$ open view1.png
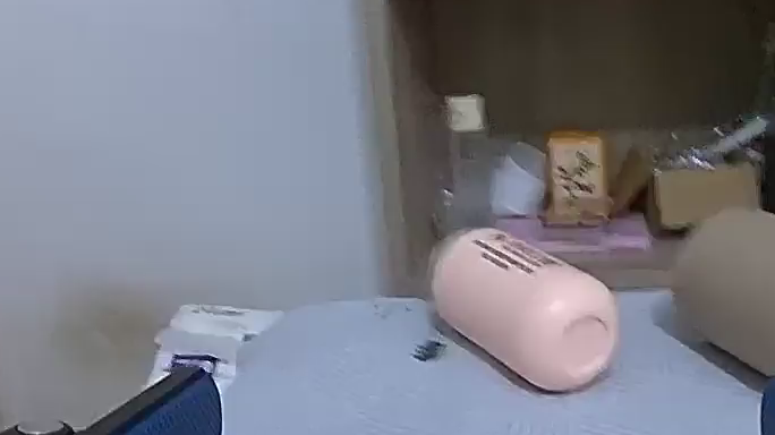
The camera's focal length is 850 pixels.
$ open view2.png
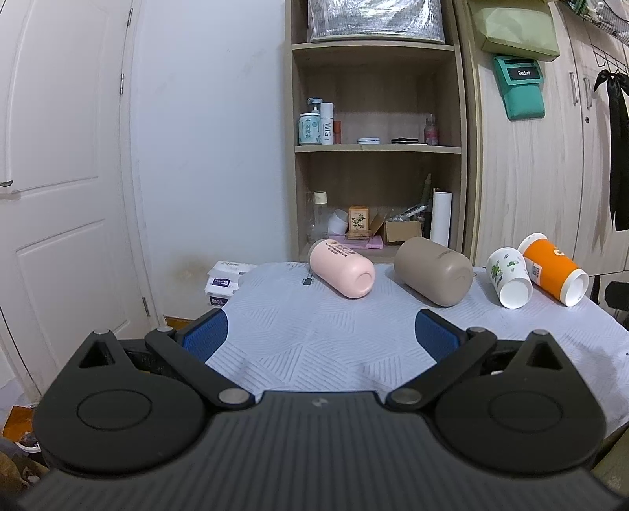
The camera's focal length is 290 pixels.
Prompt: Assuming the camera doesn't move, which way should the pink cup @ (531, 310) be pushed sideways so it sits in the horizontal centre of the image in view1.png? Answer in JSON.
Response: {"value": "left"}

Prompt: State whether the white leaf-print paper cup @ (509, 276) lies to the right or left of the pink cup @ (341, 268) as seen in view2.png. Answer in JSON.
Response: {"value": "right"}

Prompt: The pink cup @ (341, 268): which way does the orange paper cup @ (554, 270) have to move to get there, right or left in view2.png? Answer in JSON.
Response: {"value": "left"}

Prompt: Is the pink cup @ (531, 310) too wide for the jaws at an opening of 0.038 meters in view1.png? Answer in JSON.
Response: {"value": true}

